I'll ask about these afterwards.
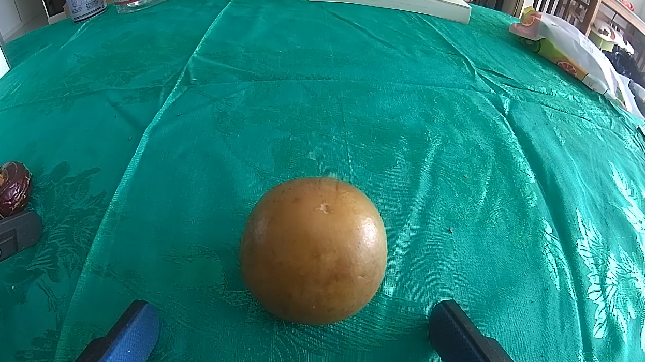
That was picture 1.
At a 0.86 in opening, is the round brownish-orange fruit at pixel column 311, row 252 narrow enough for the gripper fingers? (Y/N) N
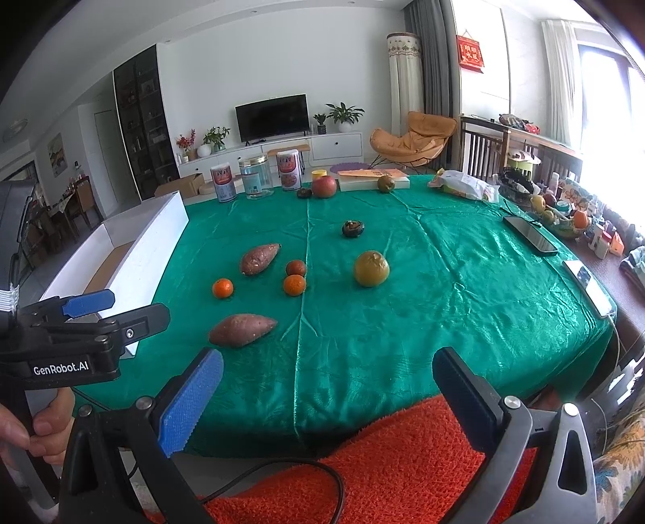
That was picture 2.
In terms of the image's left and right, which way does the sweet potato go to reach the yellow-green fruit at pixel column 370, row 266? right
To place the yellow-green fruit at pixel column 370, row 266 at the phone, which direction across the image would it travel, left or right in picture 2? right
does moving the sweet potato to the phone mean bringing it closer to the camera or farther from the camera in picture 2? farther
